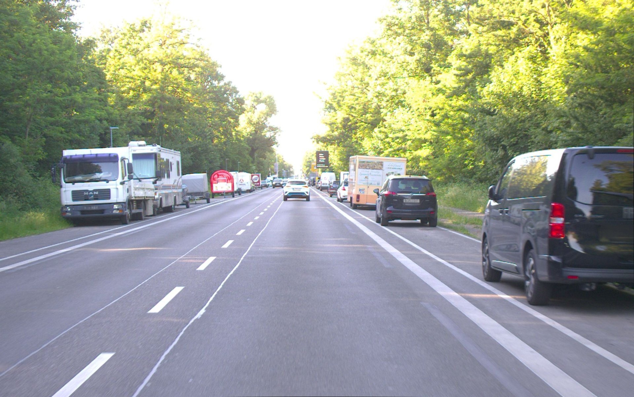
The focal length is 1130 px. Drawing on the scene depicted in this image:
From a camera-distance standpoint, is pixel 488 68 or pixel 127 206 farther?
pixel 488 68

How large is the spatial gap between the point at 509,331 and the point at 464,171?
211 ft

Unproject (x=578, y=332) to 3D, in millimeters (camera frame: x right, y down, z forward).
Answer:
(2673, 1386, 11477)

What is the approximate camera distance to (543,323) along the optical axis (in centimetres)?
1216

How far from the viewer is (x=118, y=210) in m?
40.2

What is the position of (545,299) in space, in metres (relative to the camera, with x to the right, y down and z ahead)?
(2.74, 1.24, 13.47)

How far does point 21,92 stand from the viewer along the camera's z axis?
55.7 m

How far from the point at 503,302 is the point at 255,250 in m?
10.3

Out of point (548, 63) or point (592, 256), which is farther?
point (548, 63)

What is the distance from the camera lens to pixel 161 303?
1381 centimetres

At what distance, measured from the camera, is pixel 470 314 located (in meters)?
12.8

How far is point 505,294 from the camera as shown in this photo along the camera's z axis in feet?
49.7

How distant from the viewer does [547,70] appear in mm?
48106

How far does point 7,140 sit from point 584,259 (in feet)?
156

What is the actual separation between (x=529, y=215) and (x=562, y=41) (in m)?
38.2

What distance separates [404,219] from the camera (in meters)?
37.3

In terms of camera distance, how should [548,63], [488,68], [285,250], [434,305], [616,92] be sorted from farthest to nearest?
1. [488,68]
2. [548,63]
3. [616,92]
4. [285,250]
5. [434,305]

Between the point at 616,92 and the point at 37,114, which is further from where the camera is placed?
the point at 37,114

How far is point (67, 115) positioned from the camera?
59.8 metres

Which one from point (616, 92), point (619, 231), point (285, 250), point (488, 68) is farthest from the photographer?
point (488, 68)

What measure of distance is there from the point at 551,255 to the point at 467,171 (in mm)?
62802

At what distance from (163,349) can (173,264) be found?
33.3 ft

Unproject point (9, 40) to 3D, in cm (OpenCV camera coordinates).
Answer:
(-1624, -812, 6013)
